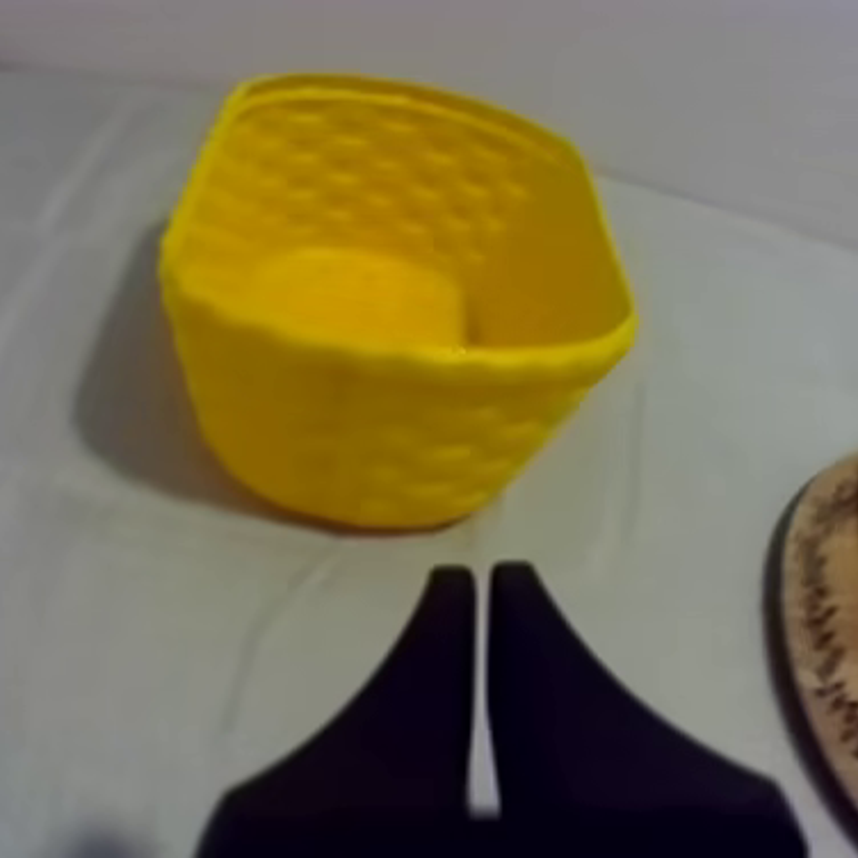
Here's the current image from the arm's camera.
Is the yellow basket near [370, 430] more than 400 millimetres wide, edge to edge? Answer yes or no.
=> No.
